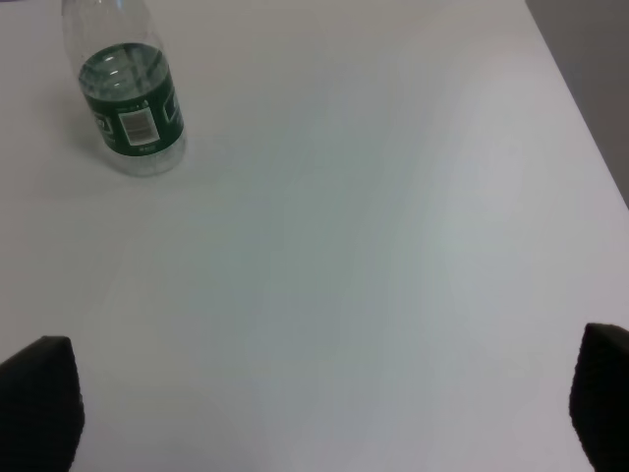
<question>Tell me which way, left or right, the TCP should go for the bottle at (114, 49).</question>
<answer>left</answer>
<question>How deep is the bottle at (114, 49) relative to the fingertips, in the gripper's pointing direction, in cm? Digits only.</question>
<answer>29.3</answer>
